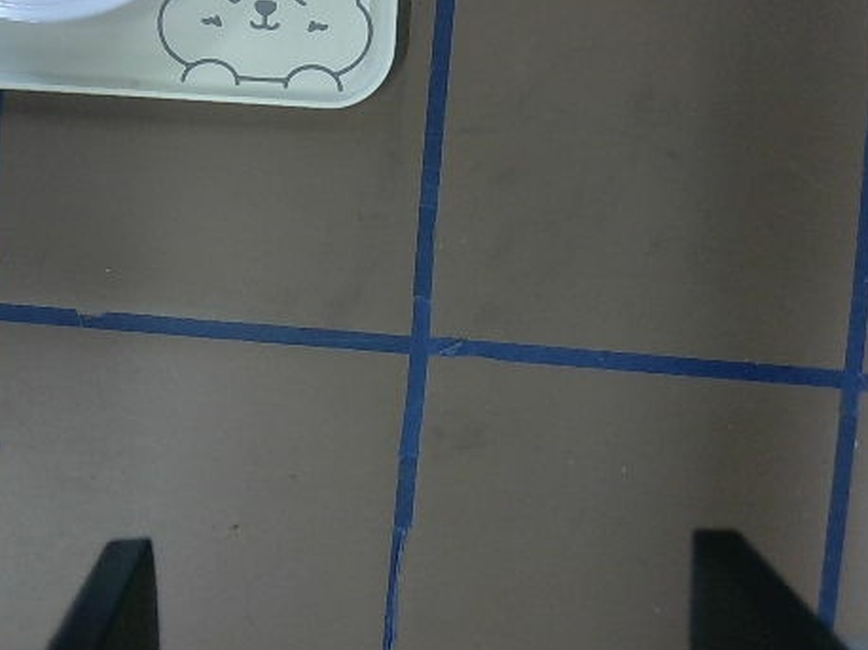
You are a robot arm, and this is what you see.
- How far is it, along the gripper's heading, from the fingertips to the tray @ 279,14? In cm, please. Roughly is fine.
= 33
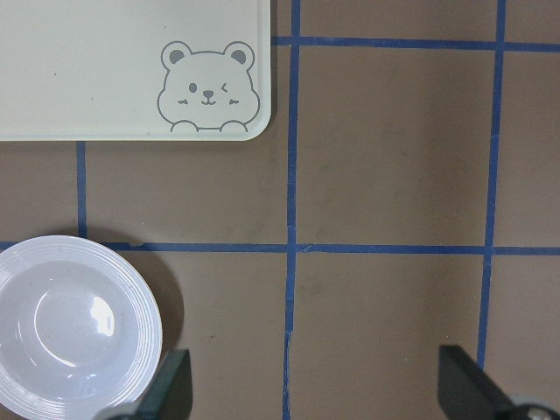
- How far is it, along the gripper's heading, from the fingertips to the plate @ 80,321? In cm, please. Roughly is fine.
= 31
